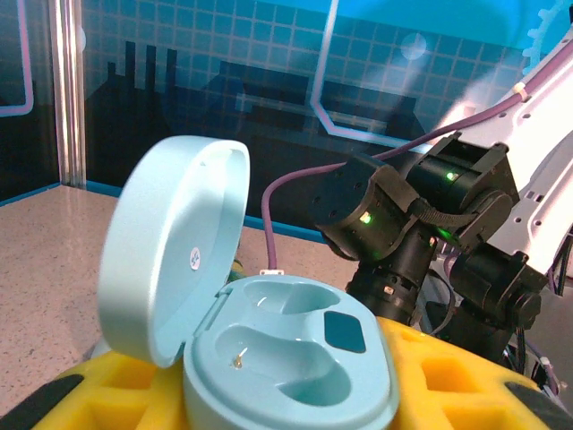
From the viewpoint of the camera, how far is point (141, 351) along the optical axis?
0.054 meters

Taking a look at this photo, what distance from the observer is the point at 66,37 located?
66.8 centimetres

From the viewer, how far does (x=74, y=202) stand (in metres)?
0.660

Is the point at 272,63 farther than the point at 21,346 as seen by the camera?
Yes

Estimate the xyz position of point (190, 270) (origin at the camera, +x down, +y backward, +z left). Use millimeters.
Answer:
(13, -80, 22)

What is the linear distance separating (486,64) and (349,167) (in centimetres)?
50.5

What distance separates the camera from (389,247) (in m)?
0.263

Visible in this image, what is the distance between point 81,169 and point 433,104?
2.449 feet

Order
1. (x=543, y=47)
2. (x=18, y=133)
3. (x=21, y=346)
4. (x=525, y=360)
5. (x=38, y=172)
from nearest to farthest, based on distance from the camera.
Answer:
(x=21, y=346) < (x=525, y=360) < (x=543, y=47) < (x=18, y=133) < (x=38, y=172)

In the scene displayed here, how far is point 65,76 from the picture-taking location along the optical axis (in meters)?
0.692

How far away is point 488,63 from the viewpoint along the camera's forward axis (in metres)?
0.602

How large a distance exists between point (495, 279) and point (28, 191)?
0.813m

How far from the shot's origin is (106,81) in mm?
709

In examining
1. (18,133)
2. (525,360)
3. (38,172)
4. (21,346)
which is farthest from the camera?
(38,172)

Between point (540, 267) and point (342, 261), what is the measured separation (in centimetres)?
31.1

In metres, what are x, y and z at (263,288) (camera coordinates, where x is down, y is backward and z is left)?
(0.020, -0.092, 0.006)

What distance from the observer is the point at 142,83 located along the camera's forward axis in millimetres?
700

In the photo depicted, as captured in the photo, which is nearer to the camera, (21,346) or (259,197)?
(21,346)

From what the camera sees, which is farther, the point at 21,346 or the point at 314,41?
the point at 314,41

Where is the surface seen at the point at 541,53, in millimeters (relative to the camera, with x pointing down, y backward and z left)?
(-274, -586, -433)

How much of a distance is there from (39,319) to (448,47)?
0.720 meters

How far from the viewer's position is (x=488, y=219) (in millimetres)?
270

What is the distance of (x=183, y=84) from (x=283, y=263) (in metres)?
0.409
